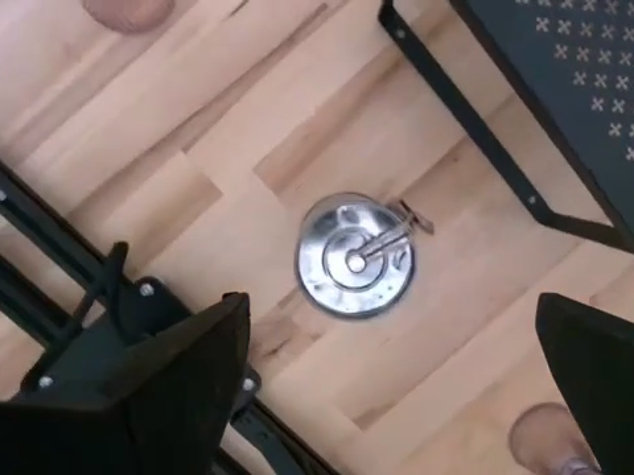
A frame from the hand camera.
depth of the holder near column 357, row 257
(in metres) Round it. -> The holder near column 357, row 257 sits about 0.26 m away.
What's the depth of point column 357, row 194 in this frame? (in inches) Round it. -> About 14 in.
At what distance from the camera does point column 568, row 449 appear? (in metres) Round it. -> 0.35 m, roughly.
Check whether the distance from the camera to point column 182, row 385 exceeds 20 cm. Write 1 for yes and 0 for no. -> 0
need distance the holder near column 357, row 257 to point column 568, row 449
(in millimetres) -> They're about 278 mm apart.
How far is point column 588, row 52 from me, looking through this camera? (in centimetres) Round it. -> The camera is 20 cm from point column 588, row 52.
